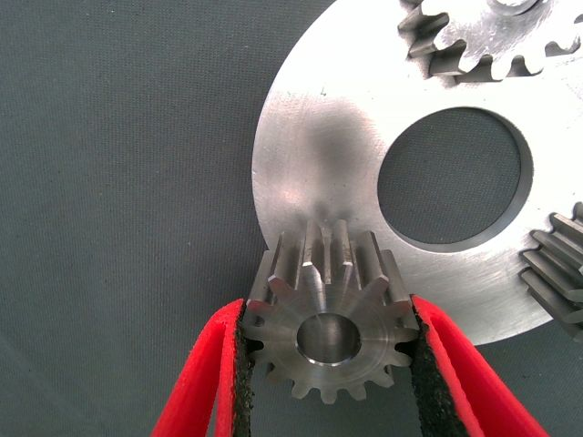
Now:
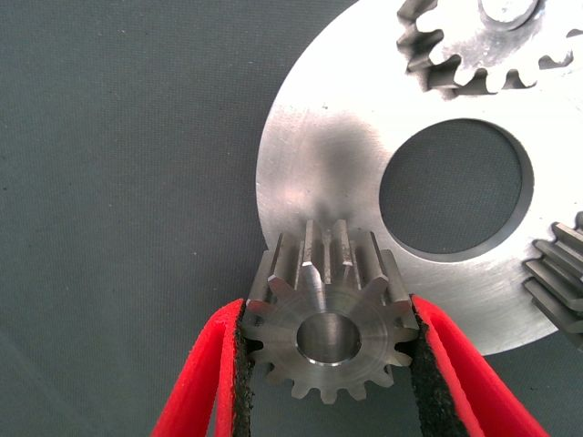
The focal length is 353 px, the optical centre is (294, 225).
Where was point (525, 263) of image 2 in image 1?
[522, 253]
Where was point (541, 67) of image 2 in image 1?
[547, 54]
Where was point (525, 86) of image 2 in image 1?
[530, 73]
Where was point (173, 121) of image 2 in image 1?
[166, 107]
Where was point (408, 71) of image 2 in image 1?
[409, 57]
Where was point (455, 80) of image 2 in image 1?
[460, 67]
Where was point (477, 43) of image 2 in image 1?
[483, 28]
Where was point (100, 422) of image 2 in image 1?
[94, 413]
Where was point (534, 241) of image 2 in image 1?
[531, 232]
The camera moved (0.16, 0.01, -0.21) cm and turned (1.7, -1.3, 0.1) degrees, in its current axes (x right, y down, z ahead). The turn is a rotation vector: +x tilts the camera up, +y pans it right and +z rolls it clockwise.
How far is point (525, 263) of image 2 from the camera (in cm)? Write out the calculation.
In image 1: (522, 253)
Lens distortion: small
Corrected for the turn = (522, 253) rotated by (-1.7, 1.3, -0.1) degrees = (534, 264)
Disparity in x = 534 - 525 = 9 px, too small to triangulate
Estimated depth ~ 12.0 cm
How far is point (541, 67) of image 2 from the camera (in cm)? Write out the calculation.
In image 1: (547, 54)
Lens distortion: small
Corrected for the turn = (547, 54) rotated by (-1.7, 1.3, -0.1) degrees = (555, 64)
Disparity in x = 555 - 541 = 14 px
Pixels from centre = 555 - 294 = 261 px
Depth = (focal length * move right - pixels from centre * move ahead) / disparity = (353 * 0.16 - 261 * (-0.21)) / 14 = (56.48 - (-54.81)) / 14 = 111.29 / 14 = 7.9 cm
